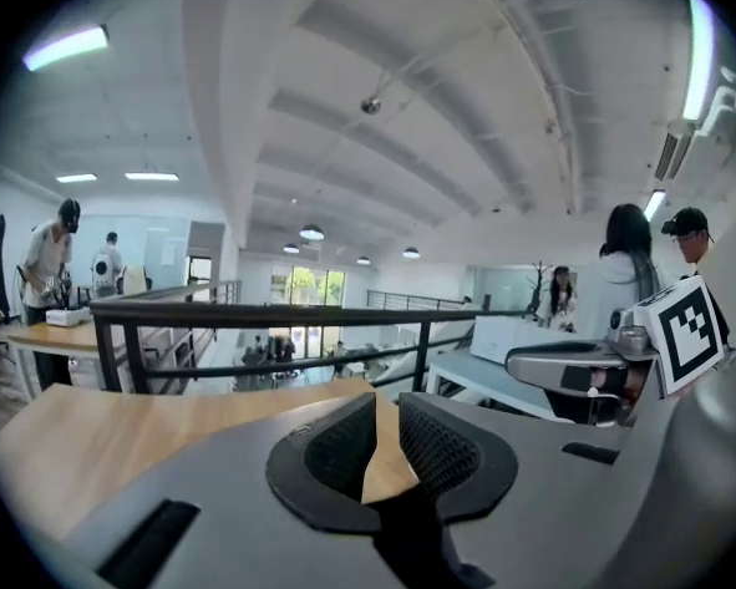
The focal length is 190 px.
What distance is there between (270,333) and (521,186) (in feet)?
26.617

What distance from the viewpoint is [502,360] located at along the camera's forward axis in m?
0.895

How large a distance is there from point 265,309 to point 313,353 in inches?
270.97

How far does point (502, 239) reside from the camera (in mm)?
4421

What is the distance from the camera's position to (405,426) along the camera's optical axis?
0.094 meters

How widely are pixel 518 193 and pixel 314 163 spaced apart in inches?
183.31

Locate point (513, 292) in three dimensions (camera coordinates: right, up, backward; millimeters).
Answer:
(4348, 105, -4742)

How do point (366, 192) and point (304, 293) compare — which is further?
point (304, 293)

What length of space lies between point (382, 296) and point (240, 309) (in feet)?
21.714

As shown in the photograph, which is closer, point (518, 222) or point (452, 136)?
point (452, 136)

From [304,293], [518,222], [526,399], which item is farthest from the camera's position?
[304,293]

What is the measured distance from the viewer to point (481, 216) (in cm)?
481.2

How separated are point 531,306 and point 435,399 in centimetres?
311.1

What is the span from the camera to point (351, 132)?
265.1 centimetres

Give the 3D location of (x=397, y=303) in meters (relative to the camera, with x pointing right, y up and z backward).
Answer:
(1.087, -0.317, -6.803)

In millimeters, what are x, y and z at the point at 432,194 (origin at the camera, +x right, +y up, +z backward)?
(1645, 2620, -4444)

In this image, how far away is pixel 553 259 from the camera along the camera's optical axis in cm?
341.7

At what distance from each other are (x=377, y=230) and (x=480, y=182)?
3864 mm

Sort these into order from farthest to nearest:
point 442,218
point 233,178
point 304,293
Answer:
point 304,293 > point 442,218 > point 233,178

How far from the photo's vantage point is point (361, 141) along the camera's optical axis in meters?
2.787

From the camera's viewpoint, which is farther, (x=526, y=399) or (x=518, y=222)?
(x=518, y=222)

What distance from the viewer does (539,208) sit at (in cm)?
356.7

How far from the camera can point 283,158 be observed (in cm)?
342.3
